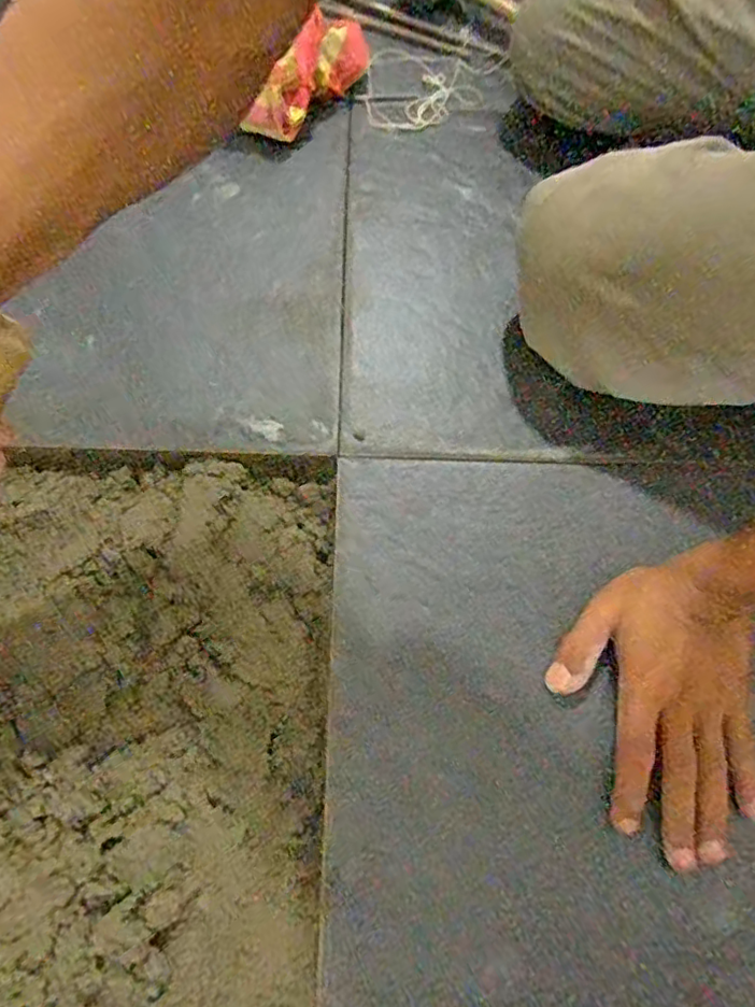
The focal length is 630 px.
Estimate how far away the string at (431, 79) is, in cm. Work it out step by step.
Endpoints: (357, 95), (499, 112)
Real span ≈ 14.9 cm
Apparent span = sqrt((499 - 357)^2 + (112 - 95)^2) = 143 px
Depth = focal length * real span / apparent span = 630 * 14.9 / 143 = 65.6 cm
